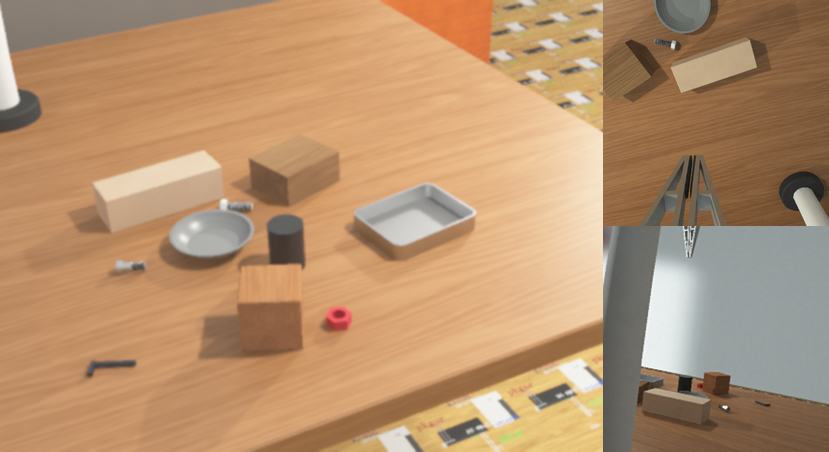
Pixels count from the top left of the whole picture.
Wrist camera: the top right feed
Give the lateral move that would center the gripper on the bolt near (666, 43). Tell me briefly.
About 6.1 cm left.
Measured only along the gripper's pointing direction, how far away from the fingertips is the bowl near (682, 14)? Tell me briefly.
Around 30.1 cm to go.
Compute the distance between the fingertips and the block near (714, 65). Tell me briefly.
roughly 27.0 cm
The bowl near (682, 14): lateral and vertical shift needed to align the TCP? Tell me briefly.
Jog 3.4 cm left and 5.9 cm up.
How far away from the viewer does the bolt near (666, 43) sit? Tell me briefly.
It's 38.9 cm away.
